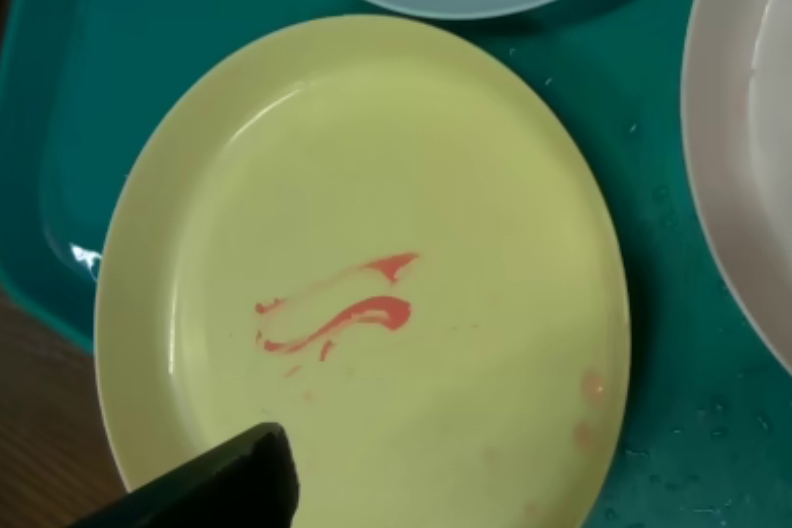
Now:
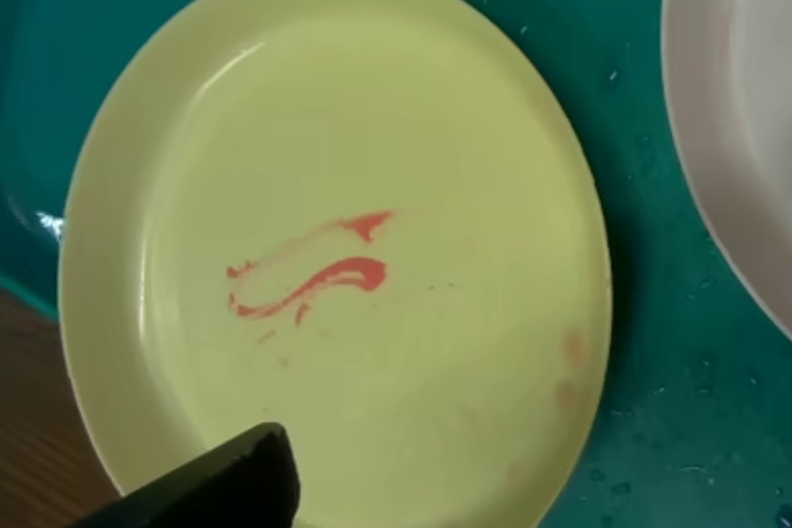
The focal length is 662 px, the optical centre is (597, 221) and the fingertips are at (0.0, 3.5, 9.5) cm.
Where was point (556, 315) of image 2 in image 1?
[574, 356]
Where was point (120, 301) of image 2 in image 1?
[153, 336]
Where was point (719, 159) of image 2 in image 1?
[731, 199]
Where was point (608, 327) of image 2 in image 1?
[626, 372]
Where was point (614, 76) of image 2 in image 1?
[633, 128]
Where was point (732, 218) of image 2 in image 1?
[740, 255]
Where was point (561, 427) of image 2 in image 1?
[578, 467]
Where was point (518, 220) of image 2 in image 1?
[539, 263]
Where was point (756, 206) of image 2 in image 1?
[765, 245]
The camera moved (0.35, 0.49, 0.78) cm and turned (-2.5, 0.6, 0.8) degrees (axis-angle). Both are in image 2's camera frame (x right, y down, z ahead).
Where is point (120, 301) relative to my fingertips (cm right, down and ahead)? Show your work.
Match in image 1: (153, 336)
Lens distortion: small
Without the rotation = (153, 336) rotated by (2.5, -0.6, -0.8) degrees = (147, 313)
Disparity in x = 147 − 120 = 27 px
Pixels from centre = 147 − 597 = -450 px
Depth = (focal length × move right − pixels from centre × move ahead) ÷ disparity = (662 × 0.35 − (-450) × 0.78) ÷ 27 = (231.7 − (-351)) ÷ 27 = 582.7 ÷ 27 = 21.6 cm
Right of the camera ≈ -15.8 cm
Down from the camera ≈ 2.7 cm
From the fingertips = (right, down, depth) − fingertips = (-15.8, 2.7, 21.6) − (0.0, 3.5, 9.5) = (-15.8, -0.8, 12.1) cm
Would closing now pinch that exact spot? no
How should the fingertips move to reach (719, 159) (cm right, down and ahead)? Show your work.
Match in image 1: (731, 199)
Lens distortion: small
Without the rotation = (731, 199) rotated by (2.5, -0.6, -0.8) degrees = (724, 168)
Disparity in y = 168 − 159 = 9 px, too small to triangulate
Depth by eye ≈ 15.7 cm
Right of the camera = (x − centre x) × depth ÷ focal length = (719 − 597) × 15.7 ÷ 662 = 2.9 cm
Down from the camera = (y − centre y) × depth ÷ focal length = (159 − 221) × 15.7 ÷ 662 = -1.5 cm
From the fingertips = (right, down, depth) − fingertips = (2.9, -1.5, 15.7) − (0.0, 3.5, 9.5) = (2.9, -5.0, 6.2) cm
Would closing now pinch that exact spot? no
